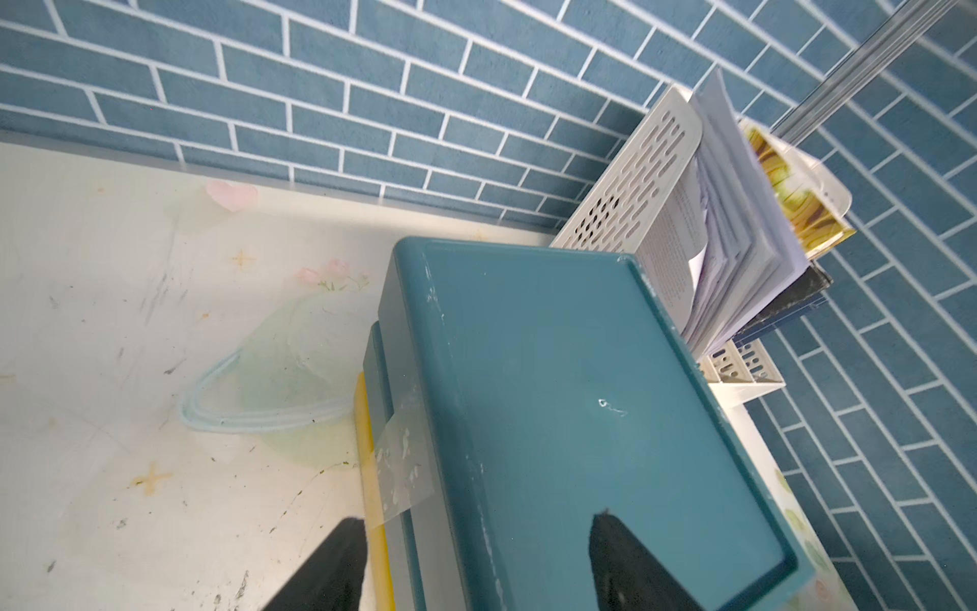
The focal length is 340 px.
In the left-right direction, the white perforated book rack @ (x=608, y=223) is displaced from the claw by 7 inches right.
The fingertips would draw level with the white perforated book rack @ (x=608, y=223) after a forward move of 16 inches.
